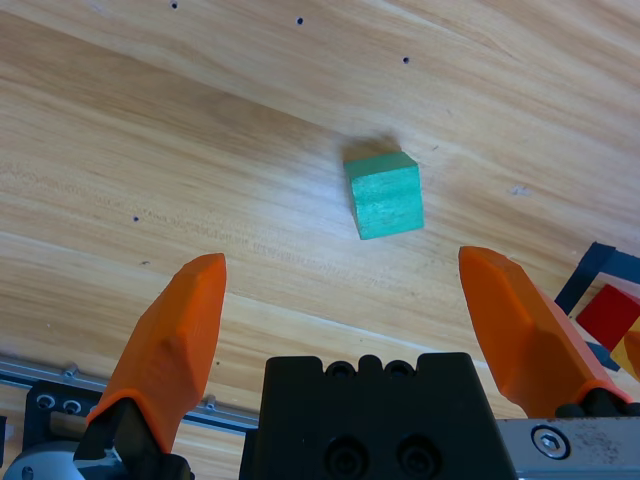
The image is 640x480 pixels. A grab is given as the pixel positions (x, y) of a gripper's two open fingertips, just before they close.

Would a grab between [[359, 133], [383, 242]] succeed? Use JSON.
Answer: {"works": true}

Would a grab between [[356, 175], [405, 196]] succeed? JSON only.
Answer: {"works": false, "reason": "too_narrow"}

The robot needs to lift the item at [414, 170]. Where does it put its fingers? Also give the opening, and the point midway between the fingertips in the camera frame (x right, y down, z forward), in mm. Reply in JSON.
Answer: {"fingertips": [[333, 199], [426, 179]], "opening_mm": 62, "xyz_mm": [40, -35, 259]}

